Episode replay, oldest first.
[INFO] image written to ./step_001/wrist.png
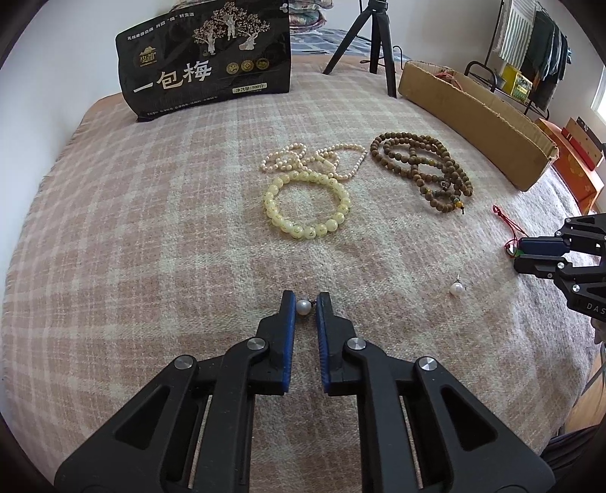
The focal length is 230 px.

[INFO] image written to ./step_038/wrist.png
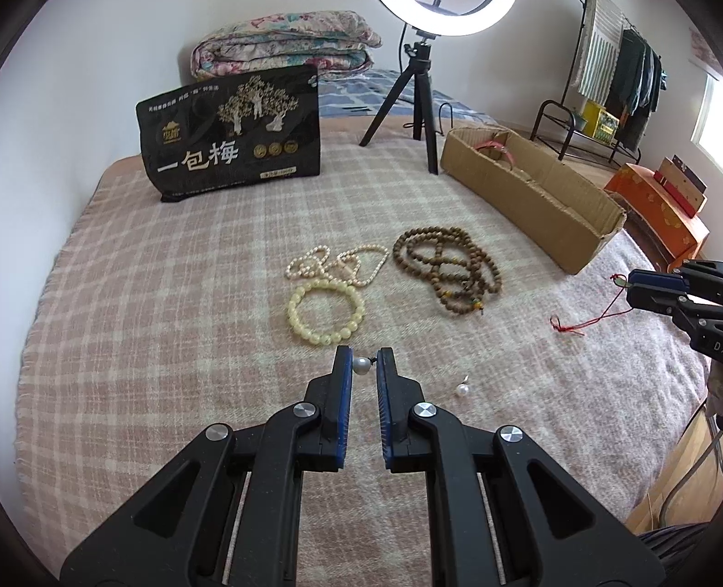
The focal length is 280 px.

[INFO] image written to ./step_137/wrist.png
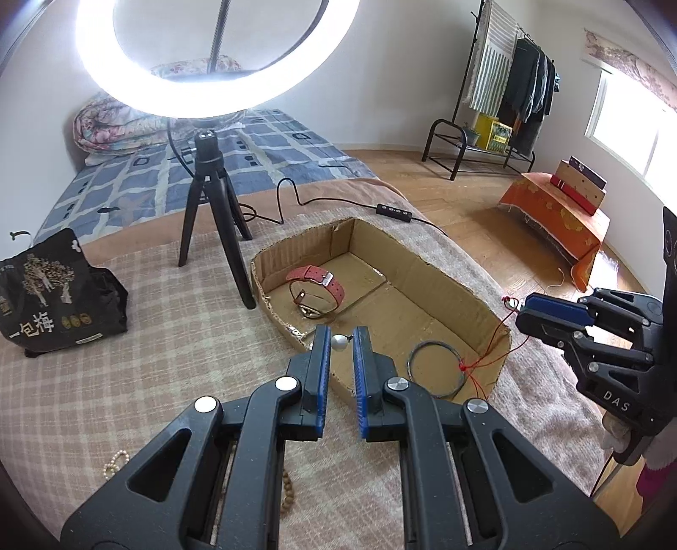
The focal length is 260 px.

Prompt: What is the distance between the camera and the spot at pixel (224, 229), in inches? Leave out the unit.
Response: 10.3

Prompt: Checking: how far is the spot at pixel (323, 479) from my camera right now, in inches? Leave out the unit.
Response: 6.7

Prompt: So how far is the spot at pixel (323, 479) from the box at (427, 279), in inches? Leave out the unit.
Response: 9.8

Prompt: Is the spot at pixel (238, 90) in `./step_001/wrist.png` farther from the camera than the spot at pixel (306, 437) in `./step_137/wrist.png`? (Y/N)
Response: Y

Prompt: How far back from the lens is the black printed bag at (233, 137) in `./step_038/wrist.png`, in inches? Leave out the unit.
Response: 11.1

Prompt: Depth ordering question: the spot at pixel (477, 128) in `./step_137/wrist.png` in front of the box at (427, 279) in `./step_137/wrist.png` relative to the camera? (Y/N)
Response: N

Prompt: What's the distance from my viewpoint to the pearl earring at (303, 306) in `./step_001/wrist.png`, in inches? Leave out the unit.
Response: 4.7

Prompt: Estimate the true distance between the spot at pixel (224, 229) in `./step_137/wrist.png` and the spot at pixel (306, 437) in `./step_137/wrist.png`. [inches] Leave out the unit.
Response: 9.6

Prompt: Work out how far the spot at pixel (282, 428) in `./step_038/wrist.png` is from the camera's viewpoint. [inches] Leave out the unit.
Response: 2.8

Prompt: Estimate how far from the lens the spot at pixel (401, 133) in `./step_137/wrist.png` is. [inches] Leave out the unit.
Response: 72.3

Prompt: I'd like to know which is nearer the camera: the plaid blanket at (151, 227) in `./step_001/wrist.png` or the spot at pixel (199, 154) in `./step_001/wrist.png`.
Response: plaid blanket at (151, 227) in `./step_001/wrist.png`

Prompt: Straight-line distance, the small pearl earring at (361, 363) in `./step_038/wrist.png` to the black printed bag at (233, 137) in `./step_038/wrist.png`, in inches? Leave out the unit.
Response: 12.1

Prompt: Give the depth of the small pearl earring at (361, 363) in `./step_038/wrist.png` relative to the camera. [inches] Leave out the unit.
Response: 5.5

